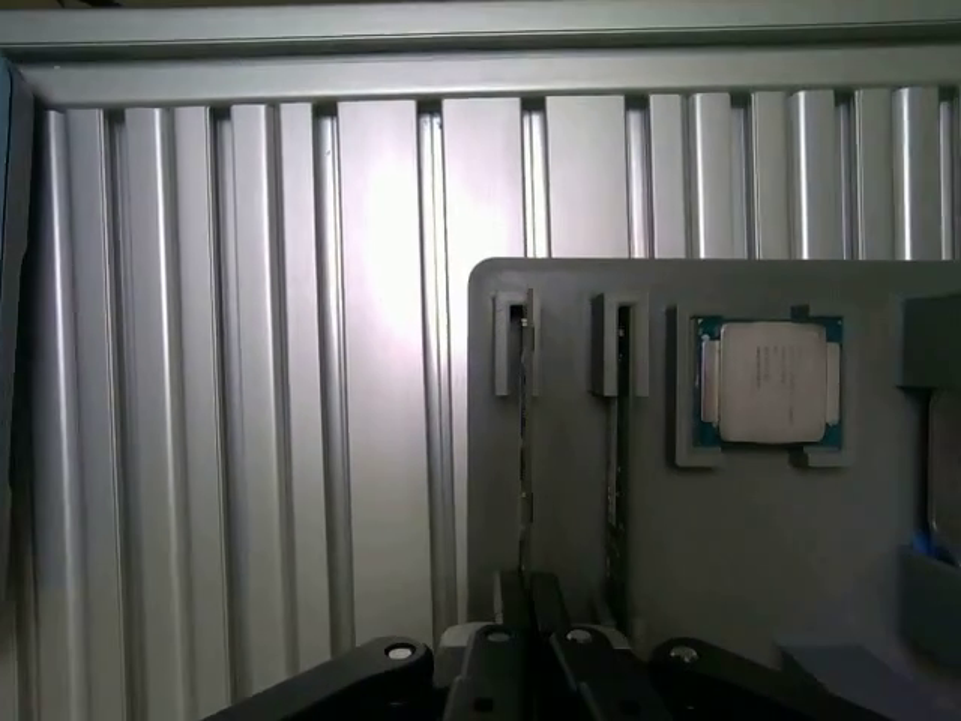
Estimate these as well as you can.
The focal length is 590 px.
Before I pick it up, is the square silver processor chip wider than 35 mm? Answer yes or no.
Yes
